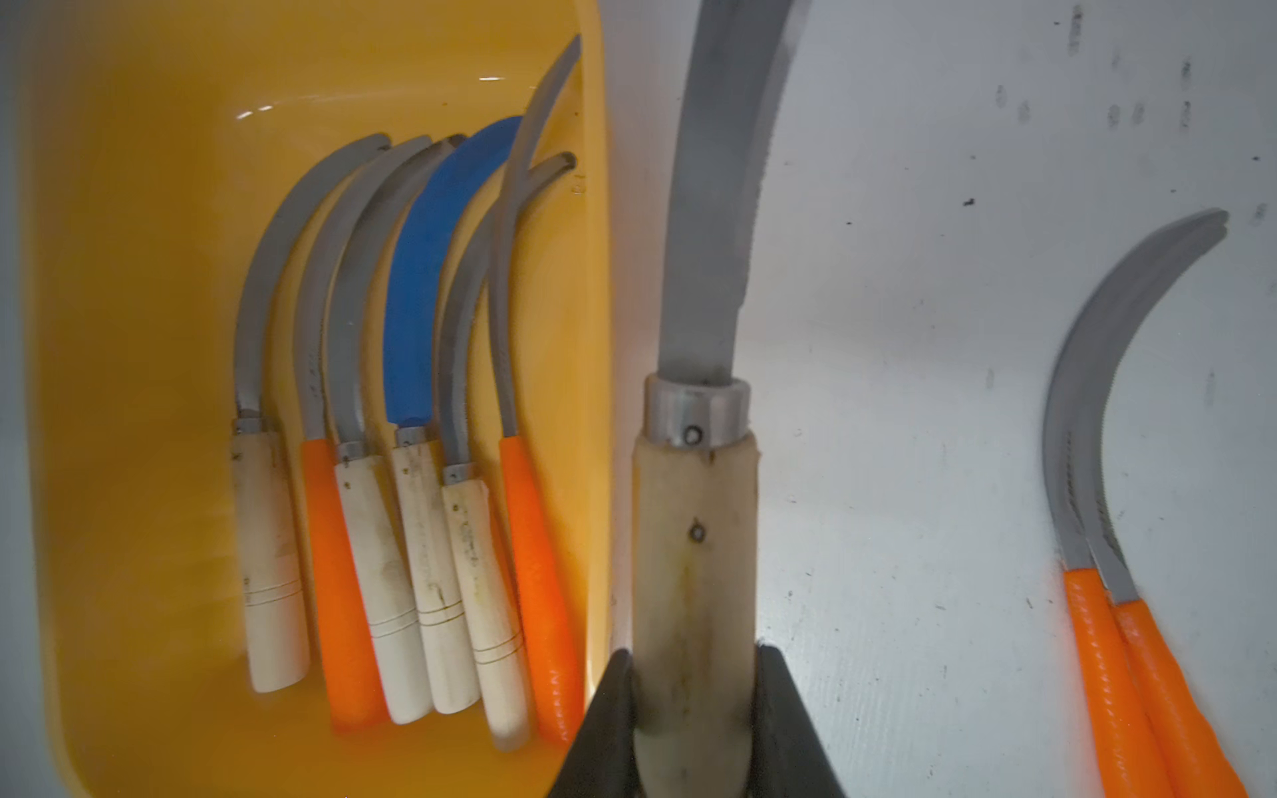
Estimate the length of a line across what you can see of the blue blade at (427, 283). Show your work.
Physical span ≈ 13.5 cm
Edges: (387, 418), (471, 136)
Apparent span = √((471 − 387)² + (418 − 136)²) = 294 px
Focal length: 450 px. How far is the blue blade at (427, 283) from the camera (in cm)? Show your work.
Distance from the camera = focal length × physical span / apparent span = 450 × 13.5 / 294 = 20.7 cm
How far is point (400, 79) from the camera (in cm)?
21.8
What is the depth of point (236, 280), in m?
0.236
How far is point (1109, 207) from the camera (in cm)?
19.3
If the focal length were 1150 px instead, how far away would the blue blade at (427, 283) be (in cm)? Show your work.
Distance from the camera = focal length × physical span / apparent span = 1150 × 13.5 / 294 = 52.8 cm
